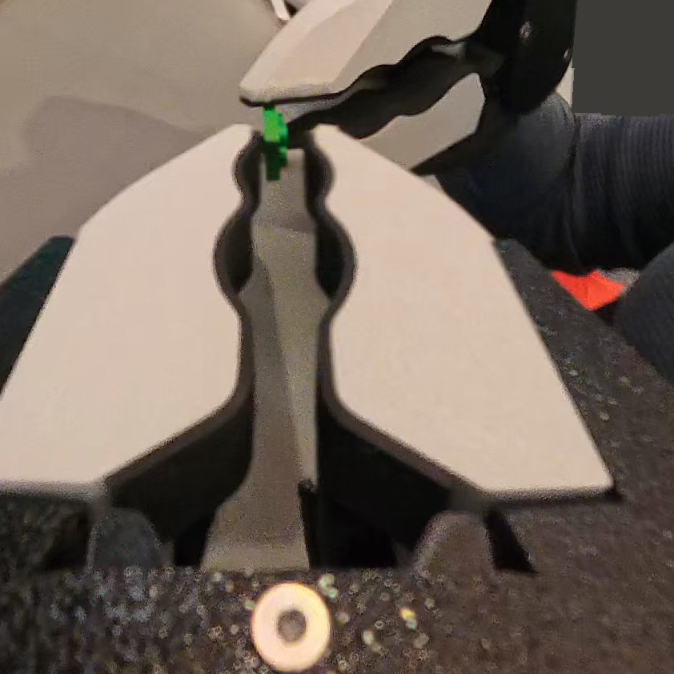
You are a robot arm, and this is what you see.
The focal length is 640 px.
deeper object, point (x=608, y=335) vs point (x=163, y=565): Point (x=608, y=335)
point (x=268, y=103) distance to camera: 0.149 m
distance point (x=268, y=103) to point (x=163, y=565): 0.115 m
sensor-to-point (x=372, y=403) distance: 0.076 m
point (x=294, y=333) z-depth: 0.288 m
